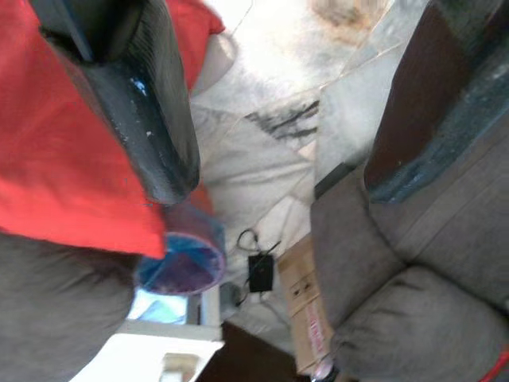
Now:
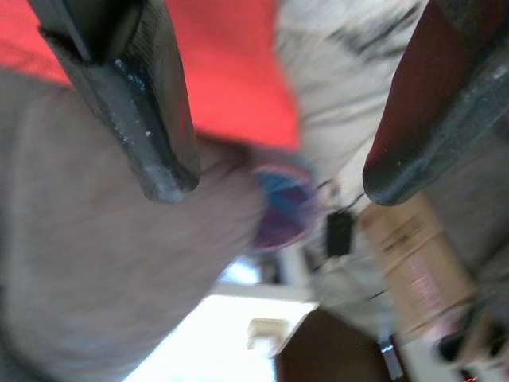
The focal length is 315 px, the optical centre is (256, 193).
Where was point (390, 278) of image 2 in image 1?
[294, 320]
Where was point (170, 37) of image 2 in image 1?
on the gripper
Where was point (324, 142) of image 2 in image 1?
[244, 198]
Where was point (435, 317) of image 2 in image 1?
[319, 360]
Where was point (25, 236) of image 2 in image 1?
out of view
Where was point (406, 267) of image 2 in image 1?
[307, 313]
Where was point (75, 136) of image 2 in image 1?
out of view
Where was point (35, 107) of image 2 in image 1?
out of view
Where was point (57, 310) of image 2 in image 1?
out of view
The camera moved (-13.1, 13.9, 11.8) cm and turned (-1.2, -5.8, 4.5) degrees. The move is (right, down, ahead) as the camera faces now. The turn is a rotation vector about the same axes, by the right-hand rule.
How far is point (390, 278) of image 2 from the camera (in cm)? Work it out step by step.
Match in image 1: (294, 320)
Lens distortion: small
With the camera's turn undone = (294, 320) rotated by (1.2, 5.8, -4.5) degrees = (336, 310)
Shift in x = 336 − 390 = -54 px
Pixels from centre = 336 − 256 = 80 px
Depth = (focal length × move right − pixels from centre × move ahead) / shift = (315 × (-13.1) − 80 × 11.8) / (-54) = (-4126.5 − 944) / (-54) = -5070.5 / (-54) = 93.9 cm
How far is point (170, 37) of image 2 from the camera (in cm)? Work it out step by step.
Match in image 1: it moves with the camera, so can't triangulate
Depth ≈ 7.1 cm
